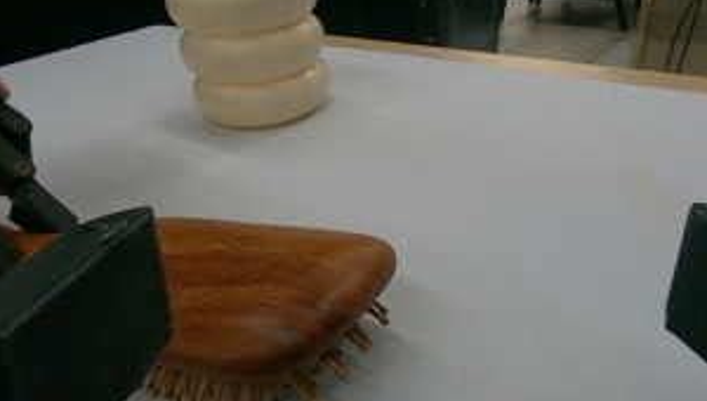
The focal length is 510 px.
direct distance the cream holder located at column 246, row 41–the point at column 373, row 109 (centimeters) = 10.3
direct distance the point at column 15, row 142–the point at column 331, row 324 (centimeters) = 17.5
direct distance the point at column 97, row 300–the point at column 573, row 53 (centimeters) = 304.5
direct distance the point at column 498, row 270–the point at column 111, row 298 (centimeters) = 17.2
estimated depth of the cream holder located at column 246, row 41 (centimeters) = 34.6
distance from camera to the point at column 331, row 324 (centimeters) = 15.1
